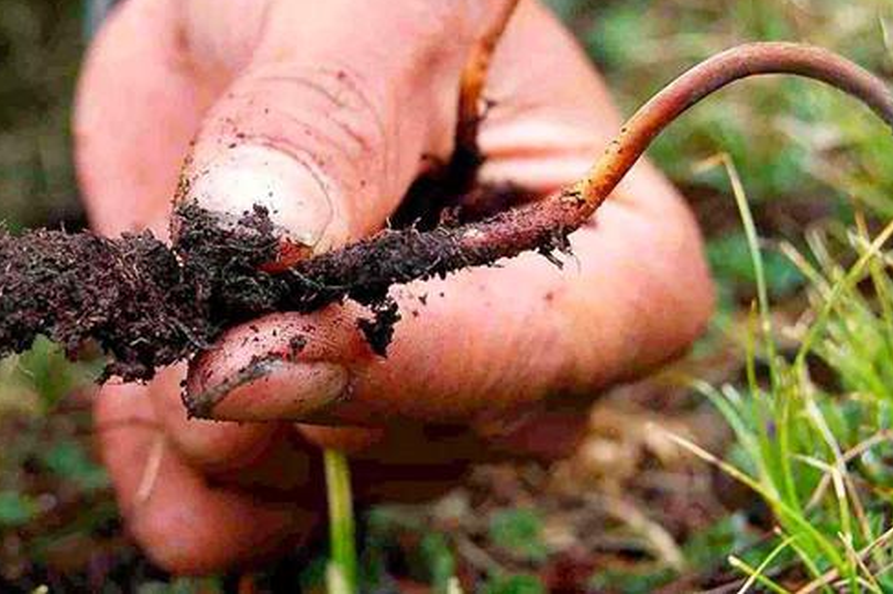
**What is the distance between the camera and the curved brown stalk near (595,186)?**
0.222 m.

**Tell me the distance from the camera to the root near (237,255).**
0.215 m.

